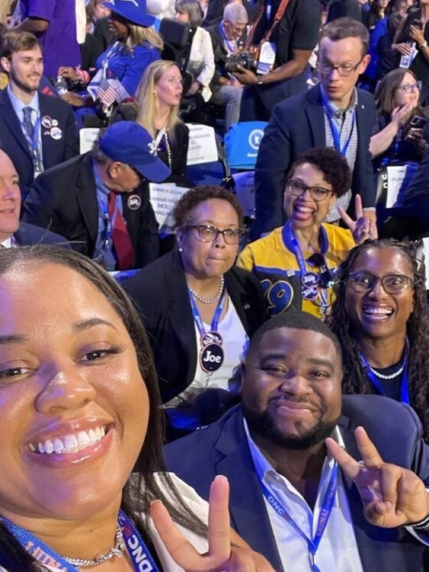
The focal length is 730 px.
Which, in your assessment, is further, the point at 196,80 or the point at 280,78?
the point at 196,80

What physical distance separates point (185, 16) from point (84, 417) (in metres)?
6.87

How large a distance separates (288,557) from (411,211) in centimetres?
280

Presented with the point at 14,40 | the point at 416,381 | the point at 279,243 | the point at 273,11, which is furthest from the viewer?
the point at 273,11

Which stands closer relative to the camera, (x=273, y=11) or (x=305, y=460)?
(x=305, y=460)

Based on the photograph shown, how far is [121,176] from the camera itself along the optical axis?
365 centimetres

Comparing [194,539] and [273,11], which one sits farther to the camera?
[273,11]

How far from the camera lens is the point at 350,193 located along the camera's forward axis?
3946 millimetres

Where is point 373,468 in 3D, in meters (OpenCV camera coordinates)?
(0.35, 0.41, 1.62)

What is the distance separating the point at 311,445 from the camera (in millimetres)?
1843

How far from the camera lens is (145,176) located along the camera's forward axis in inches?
143

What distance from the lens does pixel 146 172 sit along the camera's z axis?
362cm

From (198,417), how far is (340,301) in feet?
2.18

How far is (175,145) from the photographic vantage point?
4.61 m

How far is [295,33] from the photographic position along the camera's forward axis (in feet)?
16.1

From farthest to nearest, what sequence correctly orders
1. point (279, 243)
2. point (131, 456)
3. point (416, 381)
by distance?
point (279, 243) → point (416, 381) → point (131, 456)

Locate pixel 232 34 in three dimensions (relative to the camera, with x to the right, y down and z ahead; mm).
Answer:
(162, -2327, 6843)

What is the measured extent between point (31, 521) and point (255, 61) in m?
4.71

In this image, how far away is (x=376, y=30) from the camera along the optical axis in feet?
28.1

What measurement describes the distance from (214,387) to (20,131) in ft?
6.89

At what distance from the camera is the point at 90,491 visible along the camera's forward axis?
0.89 metres

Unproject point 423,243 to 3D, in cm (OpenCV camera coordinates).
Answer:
(95, -19, 333)

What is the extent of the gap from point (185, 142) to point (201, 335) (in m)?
2.11
